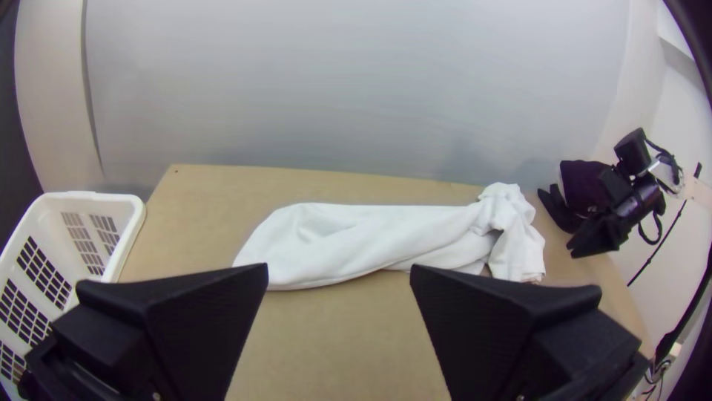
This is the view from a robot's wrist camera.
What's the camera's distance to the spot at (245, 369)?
It's roughly 20.6cm from the lens.
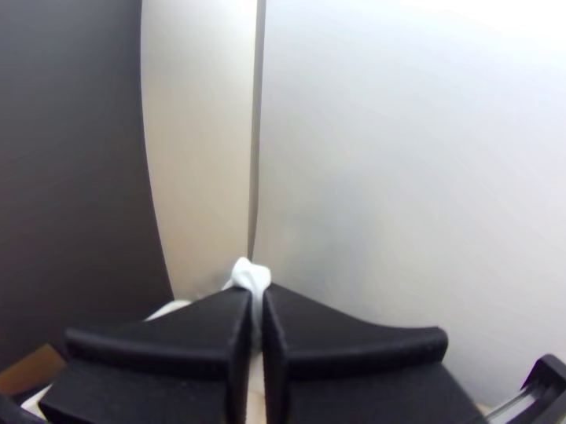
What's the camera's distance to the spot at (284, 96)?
It's roughly 57.7cm from the lens.
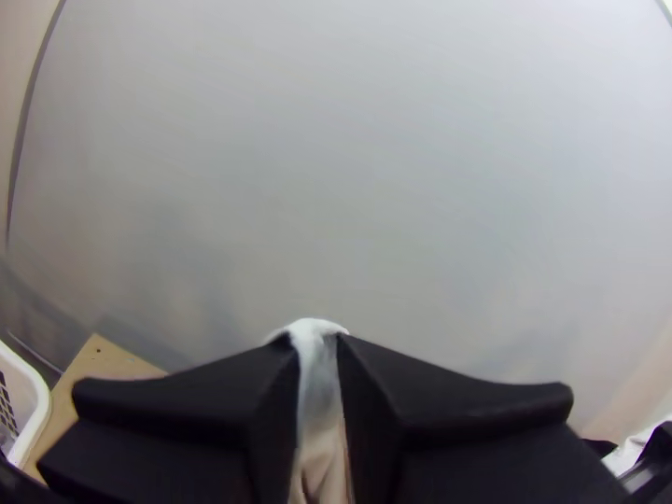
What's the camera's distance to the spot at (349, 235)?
It's roughly 47.5cm from the lens.
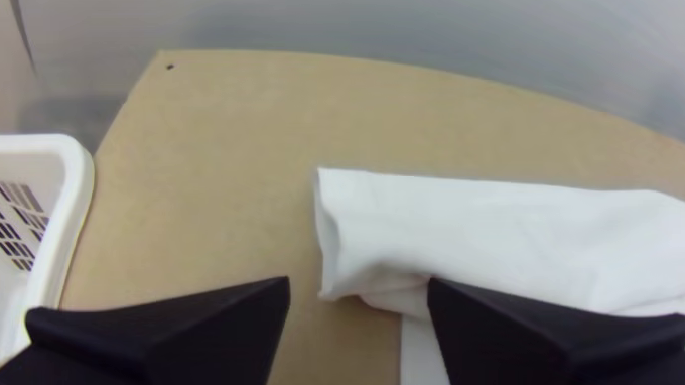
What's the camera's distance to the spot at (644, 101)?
It's roughly 41.5cm from the lens.
